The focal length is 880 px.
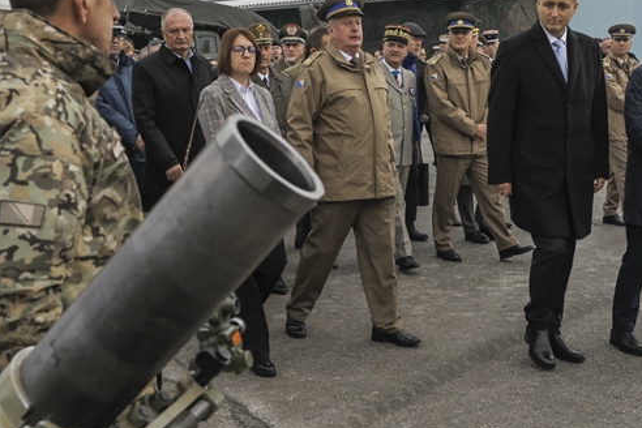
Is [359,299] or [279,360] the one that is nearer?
[279,360]

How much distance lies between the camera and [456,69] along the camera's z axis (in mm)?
7823

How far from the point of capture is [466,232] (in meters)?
8.58

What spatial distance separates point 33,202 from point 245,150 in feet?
2.52

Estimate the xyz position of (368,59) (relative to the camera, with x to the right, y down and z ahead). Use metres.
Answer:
(0.31, -0.99, 5.65)

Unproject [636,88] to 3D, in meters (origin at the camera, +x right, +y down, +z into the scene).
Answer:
(1.77, -0.71, 4.87)

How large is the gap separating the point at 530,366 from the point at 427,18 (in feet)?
58.7

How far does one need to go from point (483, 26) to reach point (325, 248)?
1608 cm

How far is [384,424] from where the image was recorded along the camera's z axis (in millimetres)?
4138

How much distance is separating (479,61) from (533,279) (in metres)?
3.65

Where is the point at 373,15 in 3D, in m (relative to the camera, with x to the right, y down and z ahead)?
(1.39, -5.14, 22.86)

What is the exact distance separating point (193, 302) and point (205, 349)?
20 centimetres

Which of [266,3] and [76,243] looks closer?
[76,243]

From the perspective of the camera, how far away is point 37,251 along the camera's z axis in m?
1.75

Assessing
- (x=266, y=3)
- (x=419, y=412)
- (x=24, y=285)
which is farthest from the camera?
(x=266, y=3)

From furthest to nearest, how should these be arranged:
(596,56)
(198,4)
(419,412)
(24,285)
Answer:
(198,4), (596,56), (419,412), (24,285)

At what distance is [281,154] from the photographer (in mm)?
1289

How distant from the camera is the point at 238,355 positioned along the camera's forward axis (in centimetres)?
143

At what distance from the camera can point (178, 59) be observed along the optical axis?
20.8 feet

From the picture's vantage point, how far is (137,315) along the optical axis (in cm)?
125

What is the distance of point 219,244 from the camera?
1195mm

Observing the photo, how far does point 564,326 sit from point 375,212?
4.76ft

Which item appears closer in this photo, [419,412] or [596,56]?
[419,412]
